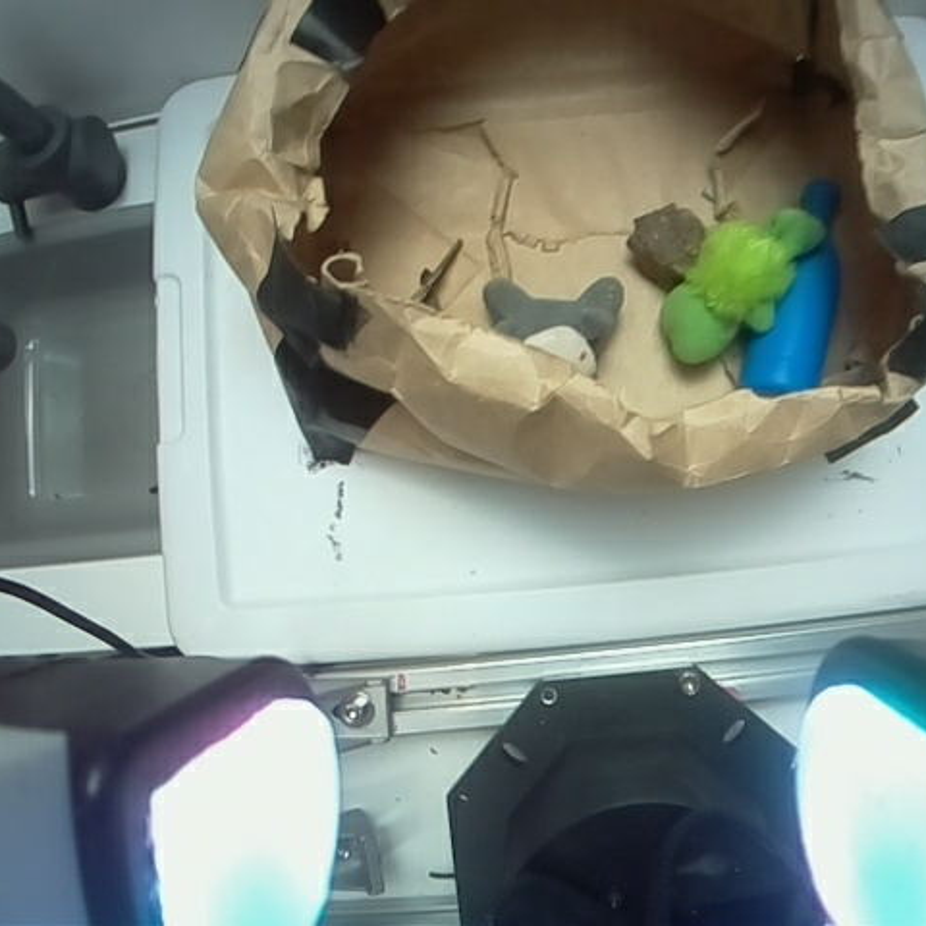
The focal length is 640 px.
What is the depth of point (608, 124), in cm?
30.9
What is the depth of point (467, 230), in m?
0.302
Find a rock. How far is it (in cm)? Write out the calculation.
Location: (666, 238)
Edge pixels: (642, 273), (687, 208)
Apparent size = √((687 − 642)² + (273 − 208)²) = 79 px
Actual size ≈ 3.4 cm
Depth = focal length × actual size / apparent size = 640 × 3.4 / 79 = 27.5 cm
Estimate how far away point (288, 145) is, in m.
0.215
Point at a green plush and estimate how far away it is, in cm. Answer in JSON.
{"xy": [732, 282], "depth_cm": 25.5}
